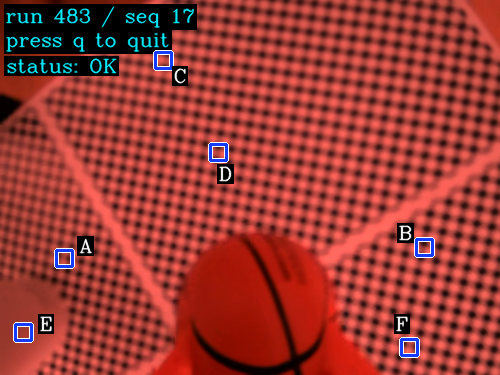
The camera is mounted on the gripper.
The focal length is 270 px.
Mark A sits 0.195 meters from the camera.
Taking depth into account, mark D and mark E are 0.158 meters apart.
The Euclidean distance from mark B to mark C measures 0.210 meters.
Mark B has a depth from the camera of 0.170 meters.
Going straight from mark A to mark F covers 0.241 meters.
